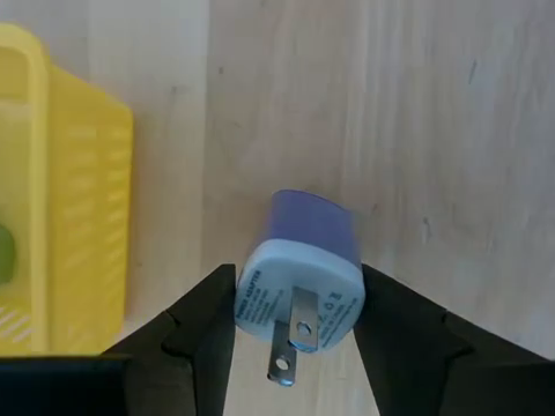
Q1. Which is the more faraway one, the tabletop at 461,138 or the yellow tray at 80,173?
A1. the tabletop

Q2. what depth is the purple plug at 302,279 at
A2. 9.1 cm

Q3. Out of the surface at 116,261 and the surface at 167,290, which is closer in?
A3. the surface at 116,261

